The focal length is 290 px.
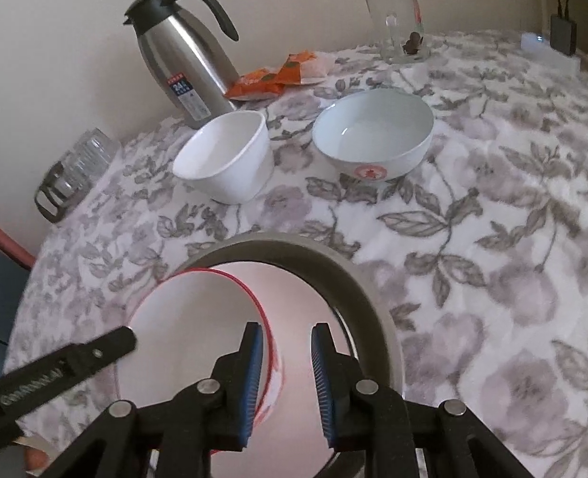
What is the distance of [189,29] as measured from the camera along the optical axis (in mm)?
360

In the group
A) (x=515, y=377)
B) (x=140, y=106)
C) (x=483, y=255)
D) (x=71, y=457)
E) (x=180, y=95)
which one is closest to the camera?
(x=71, y=457)

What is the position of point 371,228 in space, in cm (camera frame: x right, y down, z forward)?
(6.6, -1.0, 24.6)

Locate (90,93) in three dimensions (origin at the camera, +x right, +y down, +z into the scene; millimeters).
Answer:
(-518, -385, 549)

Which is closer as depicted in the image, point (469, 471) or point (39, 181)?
point (469, 471)

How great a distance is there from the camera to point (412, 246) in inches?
8.72

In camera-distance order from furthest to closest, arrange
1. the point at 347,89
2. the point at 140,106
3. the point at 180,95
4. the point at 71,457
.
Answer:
the point at 140,106
the point at 180,95
the point at 347,89
the point at 71,457

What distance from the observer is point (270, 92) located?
1.411 ft

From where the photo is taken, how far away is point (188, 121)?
487mm

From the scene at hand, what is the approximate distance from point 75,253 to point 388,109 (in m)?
0.567

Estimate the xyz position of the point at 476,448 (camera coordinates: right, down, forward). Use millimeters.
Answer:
(46, 50, 47)

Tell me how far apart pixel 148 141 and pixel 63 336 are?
1.479 feet

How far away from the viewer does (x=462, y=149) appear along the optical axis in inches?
9.97

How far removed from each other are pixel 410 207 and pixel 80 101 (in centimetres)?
81.4

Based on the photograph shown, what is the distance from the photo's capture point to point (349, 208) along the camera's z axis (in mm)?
264

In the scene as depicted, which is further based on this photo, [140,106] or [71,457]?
[140,106]

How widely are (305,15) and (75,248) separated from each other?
640 millimetres

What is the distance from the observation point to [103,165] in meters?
0.566

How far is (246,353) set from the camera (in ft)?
0.304

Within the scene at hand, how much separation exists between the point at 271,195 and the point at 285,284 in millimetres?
133

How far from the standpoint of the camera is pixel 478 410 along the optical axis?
0.449 ft

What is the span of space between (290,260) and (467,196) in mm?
166

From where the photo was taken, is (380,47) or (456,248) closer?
(456,248)
